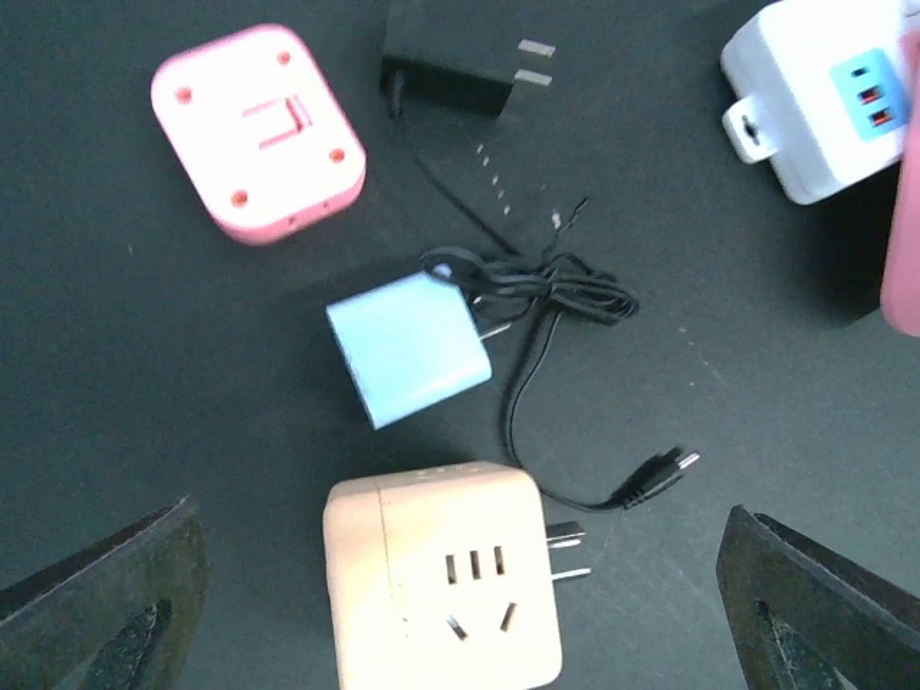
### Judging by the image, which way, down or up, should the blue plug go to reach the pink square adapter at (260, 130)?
up

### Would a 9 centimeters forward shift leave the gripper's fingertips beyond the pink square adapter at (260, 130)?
no

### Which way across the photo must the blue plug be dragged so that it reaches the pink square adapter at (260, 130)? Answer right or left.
left

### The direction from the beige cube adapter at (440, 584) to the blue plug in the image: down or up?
up

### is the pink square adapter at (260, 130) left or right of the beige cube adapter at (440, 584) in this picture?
left

